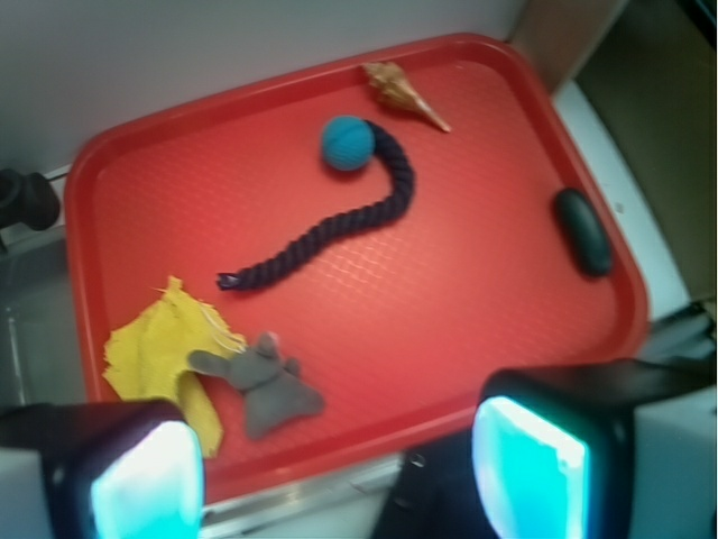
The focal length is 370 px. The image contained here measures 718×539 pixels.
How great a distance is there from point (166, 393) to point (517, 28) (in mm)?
425

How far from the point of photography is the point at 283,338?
10.52 inches

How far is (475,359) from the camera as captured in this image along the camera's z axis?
0.862 feet

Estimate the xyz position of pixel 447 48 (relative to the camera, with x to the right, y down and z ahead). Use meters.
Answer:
(0.094, -0.201, 0.318)

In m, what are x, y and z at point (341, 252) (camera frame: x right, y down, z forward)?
(0.000, -0.017, 0.279)

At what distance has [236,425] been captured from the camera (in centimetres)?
25.5

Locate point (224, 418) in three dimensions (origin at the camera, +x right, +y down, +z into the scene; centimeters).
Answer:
(-8.1, 10.0, 25.6)

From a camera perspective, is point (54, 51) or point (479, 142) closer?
point (54, 51)

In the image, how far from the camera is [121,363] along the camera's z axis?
0.25m

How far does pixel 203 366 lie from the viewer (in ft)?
0.71

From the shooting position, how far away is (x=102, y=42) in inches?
9.17

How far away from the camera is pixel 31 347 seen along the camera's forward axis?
277mm

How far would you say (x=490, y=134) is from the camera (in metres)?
0.30

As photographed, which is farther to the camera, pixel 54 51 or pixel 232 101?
pixel 232 101

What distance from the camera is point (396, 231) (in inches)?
11.15

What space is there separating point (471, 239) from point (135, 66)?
0.28m

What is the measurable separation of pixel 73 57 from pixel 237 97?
0.12 metres

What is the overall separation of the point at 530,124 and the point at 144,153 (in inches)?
12.92

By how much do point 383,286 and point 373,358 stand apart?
53 mm

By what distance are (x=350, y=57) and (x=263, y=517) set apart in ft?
1.19
